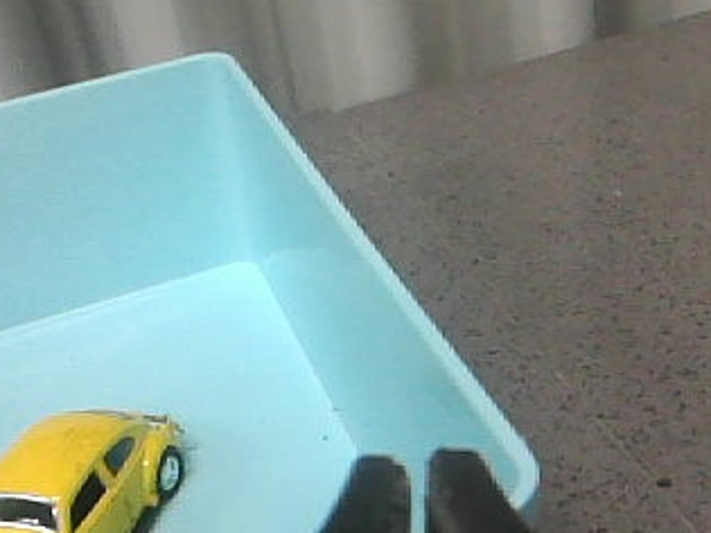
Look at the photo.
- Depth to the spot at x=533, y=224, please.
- about 52.5 cm
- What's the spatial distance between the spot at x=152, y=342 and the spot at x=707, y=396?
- about 22.7 cm
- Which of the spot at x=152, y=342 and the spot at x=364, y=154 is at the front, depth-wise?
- the spot at x=152, y=342
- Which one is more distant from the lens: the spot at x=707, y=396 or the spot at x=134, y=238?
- the spot at x=134, y=238
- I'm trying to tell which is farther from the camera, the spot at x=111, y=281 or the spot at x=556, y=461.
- the spot at x=111, y=281
